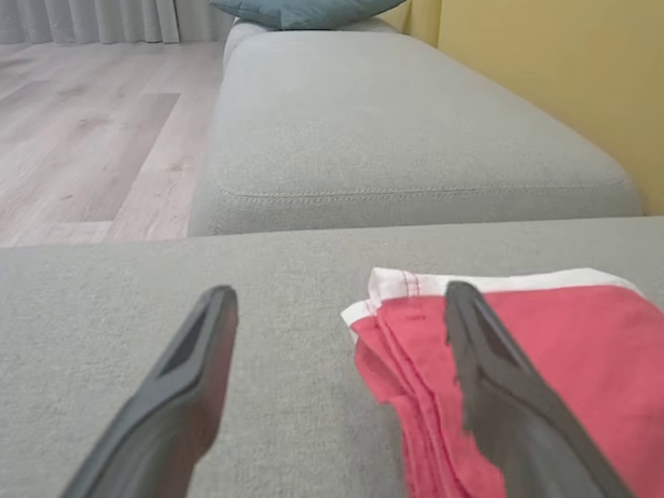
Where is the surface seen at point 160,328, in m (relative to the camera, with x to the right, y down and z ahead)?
(-0.101, 0.047, 0.311)

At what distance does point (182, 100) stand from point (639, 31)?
185.5 cm

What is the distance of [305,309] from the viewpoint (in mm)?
323

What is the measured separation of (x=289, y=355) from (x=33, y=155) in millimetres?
1621

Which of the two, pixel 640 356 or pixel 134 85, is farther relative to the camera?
pixel 134 85

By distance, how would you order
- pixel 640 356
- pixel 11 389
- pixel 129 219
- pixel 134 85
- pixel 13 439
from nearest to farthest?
pixel 640 356, pixel 13 439, pixel 11 389, pixel 129 219, pixel 134 85

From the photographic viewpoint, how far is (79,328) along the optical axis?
31.3 cm

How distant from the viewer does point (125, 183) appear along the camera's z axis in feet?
4.702

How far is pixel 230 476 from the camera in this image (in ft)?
0.724

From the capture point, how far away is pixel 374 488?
216 millimetres

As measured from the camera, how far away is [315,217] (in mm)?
586

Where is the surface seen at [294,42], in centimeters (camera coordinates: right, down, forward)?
(-9.2, -51.3, 131.2)

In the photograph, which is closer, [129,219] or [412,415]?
[412,415]

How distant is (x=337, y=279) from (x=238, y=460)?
15.5 cm

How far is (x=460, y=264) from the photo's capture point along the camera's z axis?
371 millimetres

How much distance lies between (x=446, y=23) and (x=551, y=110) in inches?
25.93

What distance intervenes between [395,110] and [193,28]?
3184mm

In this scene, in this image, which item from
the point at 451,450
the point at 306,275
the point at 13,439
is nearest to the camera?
the point at 451,450

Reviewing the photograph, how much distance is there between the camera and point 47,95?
2253 millimetres

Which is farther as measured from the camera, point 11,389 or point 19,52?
point 19,52

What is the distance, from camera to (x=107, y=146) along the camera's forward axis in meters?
1.700

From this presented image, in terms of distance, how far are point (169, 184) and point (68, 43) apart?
2594mm

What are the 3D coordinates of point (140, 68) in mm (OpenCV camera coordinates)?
(-987, -933, 2725)
